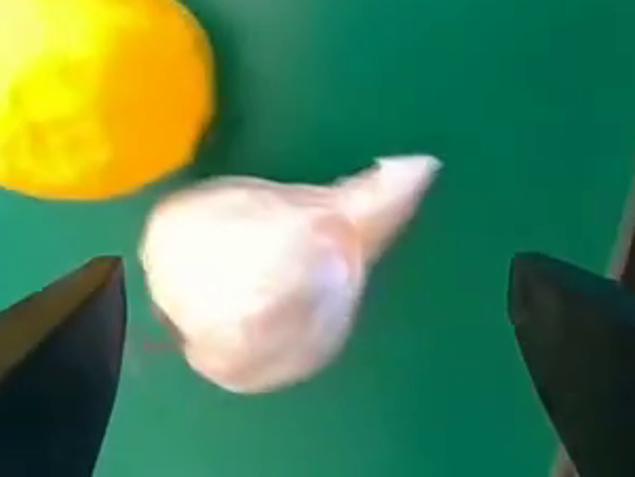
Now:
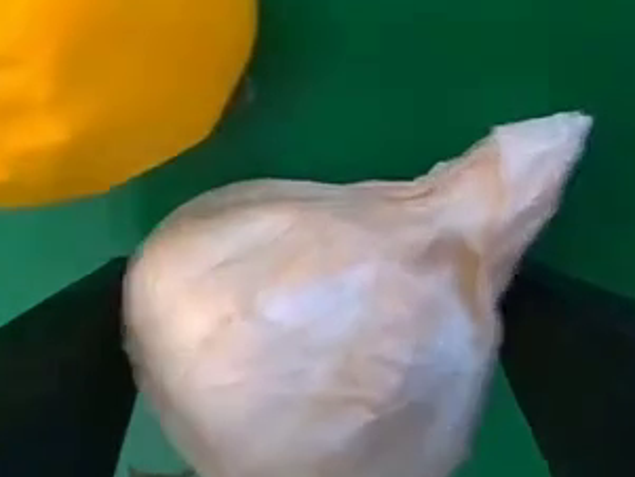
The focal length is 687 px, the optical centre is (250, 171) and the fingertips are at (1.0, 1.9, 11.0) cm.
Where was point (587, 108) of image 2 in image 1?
[433, 151]
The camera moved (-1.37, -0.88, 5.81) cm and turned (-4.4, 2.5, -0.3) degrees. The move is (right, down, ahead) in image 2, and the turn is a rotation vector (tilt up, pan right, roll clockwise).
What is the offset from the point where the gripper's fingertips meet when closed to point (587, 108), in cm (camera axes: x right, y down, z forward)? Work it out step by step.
Same point in image 1: (433, 151)
Lens distortion: small
Corrected for the turn = (433, 151) rotated by (4.4, -2.5, 0.3) degrees = (402, 99)
Parallax in x = 402 - 587 = -185 px
Pixels from centre = 402 - 250 = 152 px
Depth = (focal length * move right - pixels from centre * move ahead) / parallax = (687 * (-1.37) - 152 * 5.81) / (-185) = (-941.19 - 883.12) / (-185) = -1824.31 / (-185) = 9.9 cm
Right of the camera = (x - centre x) * depth / focal length = (587 - 250) * 9.9 / 687 = 4.9 cm
Down from the camera = (y - centre y) * depth / focal length = (108 - 171) * 9.9 / 687 = -0.9 cm
From the fingertips = (right, down, depth) - fingertips = (4.9, -0.9, 9.9) - (1.0, 1.9, 11.0) = (3.9, -2.8, -1.1) cm
Between the fingers? no
